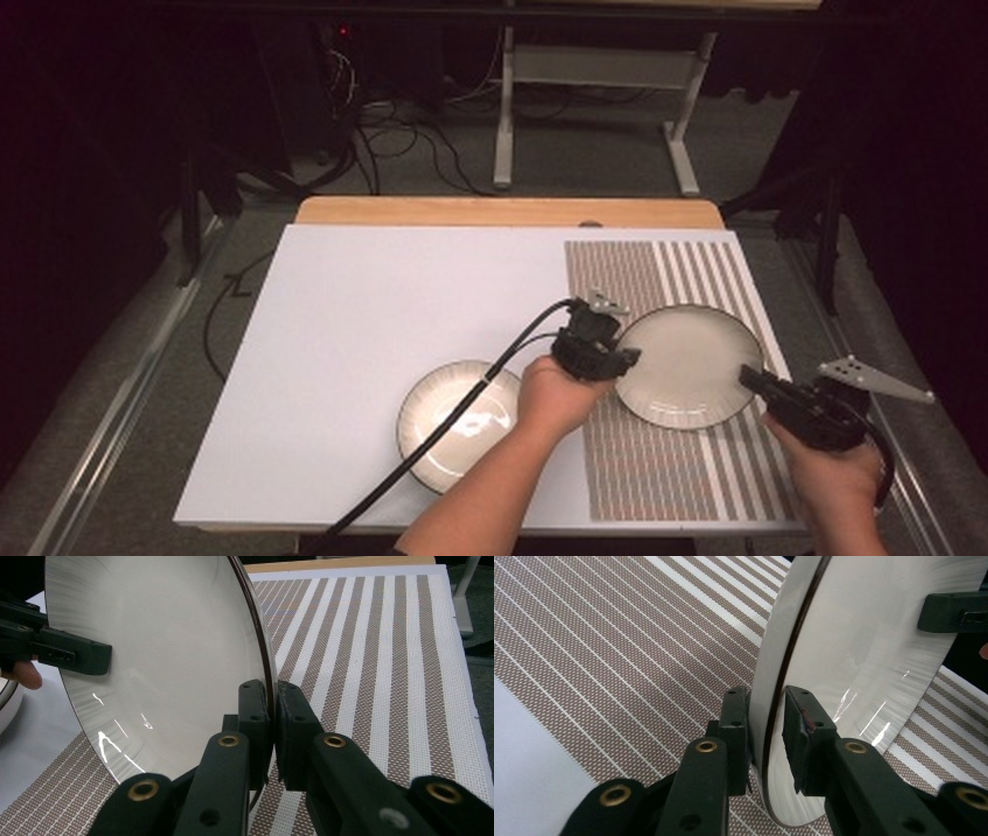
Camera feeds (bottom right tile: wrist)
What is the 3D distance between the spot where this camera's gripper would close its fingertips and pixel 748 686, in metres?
0.080

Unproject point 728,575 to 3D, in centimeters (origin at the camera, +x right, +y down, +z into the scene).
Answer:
(-1.3, -12.4, 25.8)

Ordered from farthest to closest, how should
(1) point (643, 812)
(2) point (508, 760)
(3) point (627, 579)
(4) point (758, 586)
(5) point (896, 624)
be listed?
(4) point (758, 586), (3) point (627, 579), (5) point (896, 624), (2) point (508, 760), (1) point (643, 812)

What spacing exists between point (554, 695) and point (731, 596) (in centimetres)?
16.7

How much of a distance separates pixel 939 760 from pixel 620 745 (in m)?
0.237

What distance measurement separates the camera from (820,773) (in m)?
0.075

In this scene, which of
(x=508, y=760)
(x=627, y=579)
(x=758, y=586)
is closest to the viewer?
(x=508, y=760)

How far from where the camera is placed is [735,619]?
0.743 feet

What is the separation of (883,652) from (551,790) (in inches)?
8.78

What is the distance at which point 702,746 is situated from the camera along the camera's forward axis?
2.86 inches

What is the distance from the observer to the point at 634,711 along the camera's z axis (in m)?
0.161

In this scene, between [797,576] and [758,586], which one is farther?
[758,586]

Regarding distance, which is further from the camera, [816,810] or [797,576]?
[816,810]

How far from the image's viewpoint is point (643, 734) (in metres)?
0.155

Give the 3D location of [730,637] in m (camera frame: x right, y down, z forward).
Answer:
(-0.010, -0.050, 0.214)

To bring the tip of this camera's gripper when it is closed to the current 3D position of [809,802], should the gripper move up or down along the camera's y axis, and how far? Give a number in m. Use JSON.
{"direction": "down", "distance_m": 0.052}

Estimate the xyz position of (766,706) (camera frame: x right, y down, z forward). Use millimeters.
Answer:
(8, 3, 79)

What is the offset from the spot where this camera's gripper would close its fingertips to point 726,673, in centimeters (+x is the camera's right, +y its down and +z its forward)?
(-2.1, -2.5, 8.0)

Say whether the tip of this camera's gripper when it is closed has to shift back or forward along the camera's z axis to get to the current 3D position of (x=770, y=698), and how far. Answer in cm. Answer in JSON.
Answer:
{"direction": "back", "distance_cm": 3.6}

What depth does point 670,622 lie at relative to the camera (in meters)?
0.206

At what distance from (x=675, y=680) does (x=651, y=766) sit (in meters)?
0.062

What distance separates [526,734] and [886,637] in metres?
0.232

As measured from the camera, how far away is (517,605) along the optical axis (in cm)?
18.0

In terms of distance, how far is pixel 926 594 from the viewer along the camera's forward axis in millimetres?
163

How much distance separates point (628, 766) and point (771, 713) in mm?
104

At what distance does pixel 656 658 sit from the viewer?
0.608 feet

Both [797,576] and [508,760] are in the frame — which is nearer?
[797,576]
